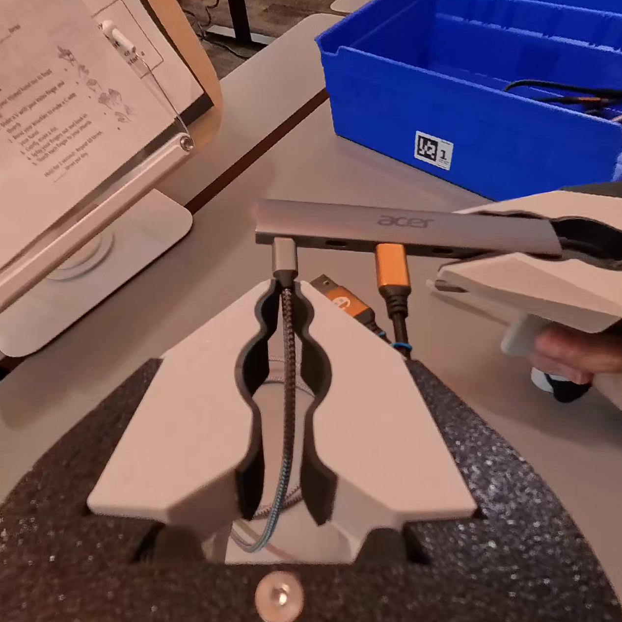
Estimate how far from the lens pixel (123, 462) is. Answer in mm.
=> 68 millimetres
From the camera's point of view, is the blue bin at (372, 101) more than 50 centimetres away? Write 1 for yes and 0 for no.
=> 0
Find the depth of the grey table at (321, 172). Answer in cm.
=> 44.7 centimetres
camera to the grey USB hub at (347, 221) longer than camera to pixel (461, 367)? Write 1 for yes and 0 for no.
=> 0
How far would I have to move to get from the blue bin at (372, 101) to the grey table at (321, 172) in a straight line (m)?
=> 0.084 metres
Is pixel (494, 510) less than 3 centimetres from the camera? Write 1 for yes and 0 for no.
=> 0
